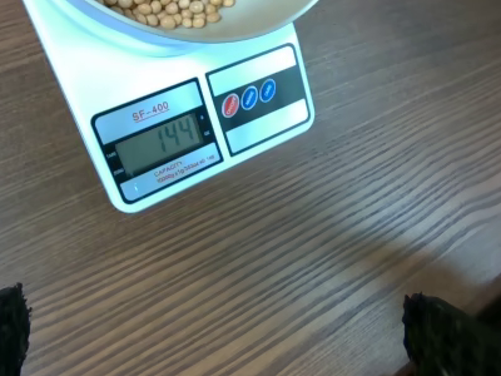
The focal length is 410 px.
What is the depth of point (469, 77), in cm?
37.6
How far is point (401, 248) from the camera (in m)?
0.35
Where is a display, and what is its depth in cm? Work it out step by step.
Location: (157, 144)
Edges: (121, 160), (198, 128)
Apparent size = √((198 − 121)² + (160 − 128)²) = 83 px
Real size ≈ 5.0 cm
Distance from the camera = focal length × real size / apparent size = 410 × 5.0 / 83 = 24.7 cm
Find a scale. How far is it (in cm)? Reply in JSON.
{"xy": [184, 107], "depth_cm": 24.4}
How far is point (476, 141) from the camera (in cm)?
38.5
